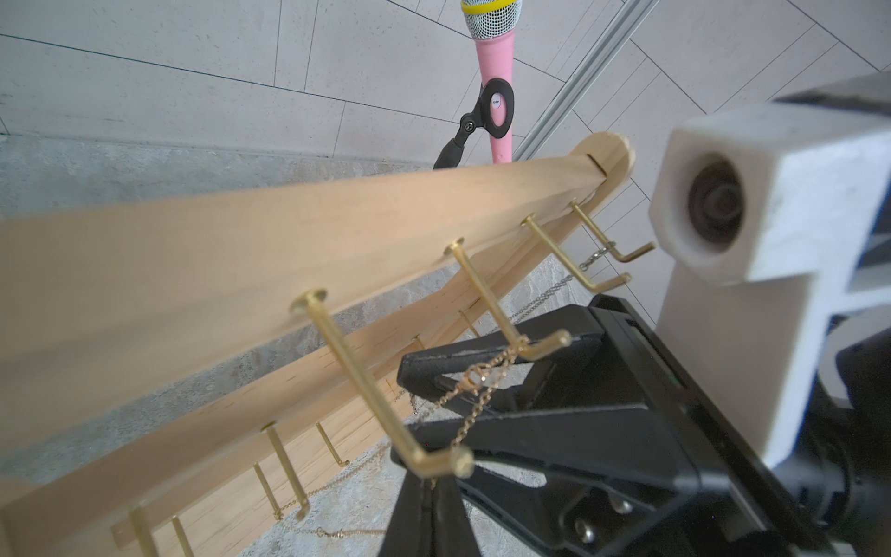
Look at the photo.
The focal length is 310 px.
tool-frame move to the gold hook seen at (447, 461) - 0.1 inches right, 1.6 inches up, 1.1 inches back
